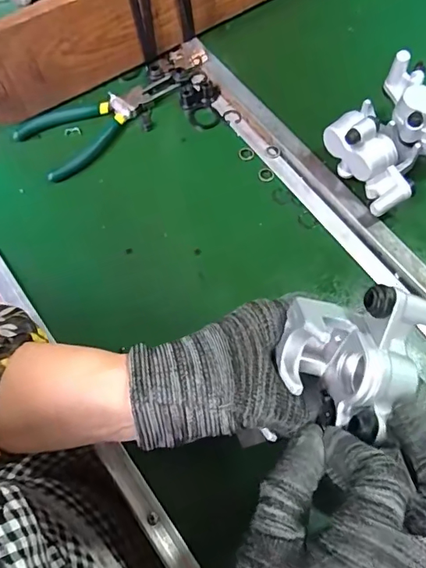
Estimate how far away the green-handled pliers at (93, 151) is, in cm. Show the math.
Edge pixels: (13, 137), (180, 81)
Physical size across the view ≈ 17.5 cm
Size in the image = √((180 - 13)² + (137 - 81)²) = 176 px
Focal length ≈ 470 px
Depth = focal length × physical size / size in the image = 470 × 17.5 / 176 = 46.7 cm
